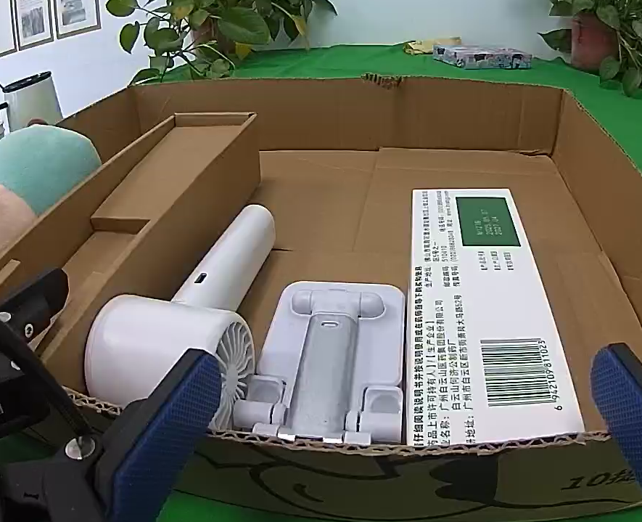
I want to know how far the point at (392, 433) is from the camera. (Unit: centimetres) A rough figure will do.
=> 16 cm, roughly.
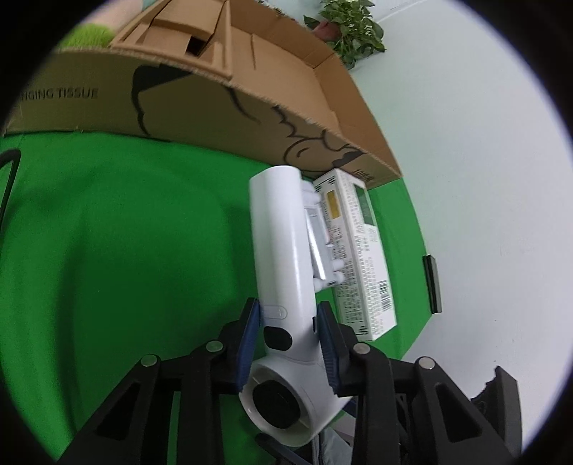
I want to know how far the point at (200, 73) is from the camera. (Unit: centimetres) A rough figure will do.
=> 8 cm, roughly.
